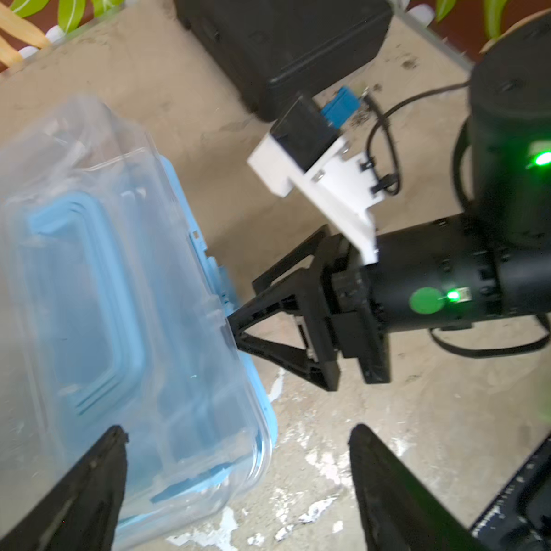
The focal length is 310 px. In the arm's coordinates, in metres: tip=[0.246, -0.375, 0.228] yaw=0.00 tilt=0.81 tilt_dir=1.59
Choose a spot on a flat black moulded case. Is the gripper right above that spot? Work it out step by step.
Flat black moulded case: pixel (280, 47)
Spot straight below the gripper: (246, 405)
Error right in the picture ≈ 0.042 m
Error up in the picture ≈ 0.352 m
Picture right, in the arm's axes = (cos(yaw), sin(yaw)) = (cos(0.00), sin(0.00)) = (1.000, 0.000)
Picture up, in the arm's axes = (-sin(yaw), cos(yaw)) = (0.000, 1.000)
Move = error right × picture right + error up × picture up = 0.042 × (1.000, 0.000) + 0.352 × (0.000, 1.000) = (0.042, 0.352) m
Goal = tip + move = (0.246, -0.375) + (0.042, 0.352) = (0.288, -0.023) m
Distance to move = √(0.042² + 0.352²) = 0.354 m
Lined up (within 0.02 m)? 0.354 ≥ 0.02, so no
